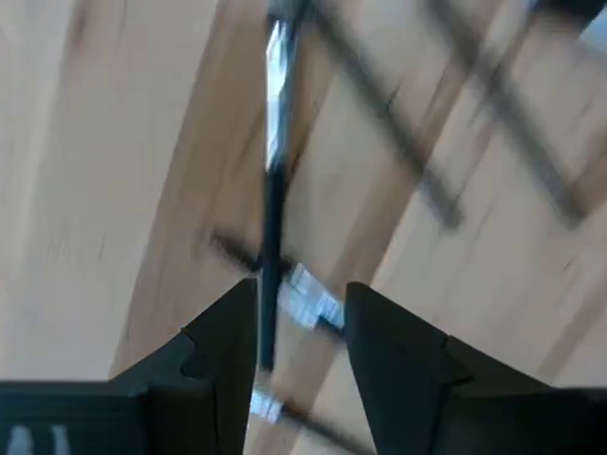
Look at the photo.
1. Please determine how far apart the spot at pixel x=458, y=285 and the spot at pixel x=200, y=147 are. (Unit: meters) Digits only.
0.114
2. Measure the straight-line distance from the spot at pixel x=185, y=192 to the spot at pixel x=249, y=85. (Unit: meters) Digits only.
0.044
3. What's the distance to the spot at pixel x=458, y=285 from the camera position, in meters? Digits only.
0.169
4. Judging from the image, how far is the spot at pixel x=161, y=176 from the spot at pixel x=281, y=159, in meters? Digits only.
0.043
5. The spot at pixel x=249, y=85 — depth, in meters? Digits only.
0.139
